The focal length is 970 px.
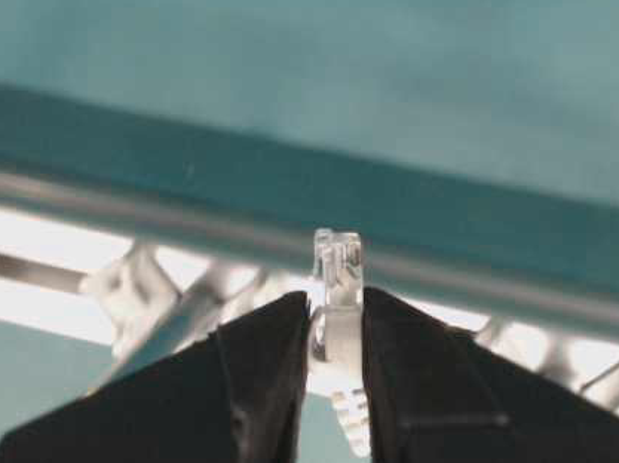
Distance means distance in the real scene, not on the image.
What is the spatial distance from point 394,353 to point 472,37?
126 millimetres

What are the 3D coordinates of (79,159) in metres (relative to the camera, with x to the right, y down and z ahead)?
(-0.060, -0.019, 0.255)

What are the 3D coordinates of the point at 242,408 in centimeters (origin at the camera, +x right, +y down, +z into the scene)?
(-0.7, 1.7, 9.4)

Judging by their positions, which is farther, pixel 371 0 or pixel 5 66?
pixel 5 66

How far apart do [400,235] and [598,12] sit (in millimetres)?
69

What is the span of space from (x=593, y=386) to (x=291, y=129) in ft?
0.308

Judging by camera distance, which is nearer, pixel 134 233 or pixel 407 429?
pixel 407 429

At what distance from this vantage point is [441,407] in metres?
0.095

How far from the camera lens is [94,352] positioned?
0.889ft

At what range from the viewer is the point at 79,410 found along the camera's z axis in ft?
0.303

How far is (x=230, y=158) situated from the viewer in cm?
24.4

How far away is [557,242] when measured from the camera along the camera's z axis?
23.0 centimetres

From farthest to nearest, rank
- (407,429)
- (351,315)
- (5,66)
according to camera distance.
(5,66), (351,315), (407,429)

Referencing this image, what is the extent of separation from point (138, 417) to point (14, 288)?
157mm

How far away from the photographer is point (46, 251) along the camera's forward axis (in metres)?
0.232

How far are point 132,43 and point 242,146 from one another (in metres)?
0.037

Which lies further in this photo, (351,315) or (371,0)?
(371,0)

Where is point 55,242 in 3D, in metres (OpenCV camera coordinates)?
(-0.060, 0.003, 0.230)

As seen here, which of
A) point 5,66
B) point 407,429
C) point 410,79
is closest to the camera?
point 407,429

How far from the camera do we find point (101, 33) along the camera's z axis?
243 mm

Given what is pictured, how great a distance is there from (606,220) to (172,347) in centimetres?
10.5

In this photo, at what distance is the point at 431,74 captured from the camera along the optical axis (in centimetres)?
22.6

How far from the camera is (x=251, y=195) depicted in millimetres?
246
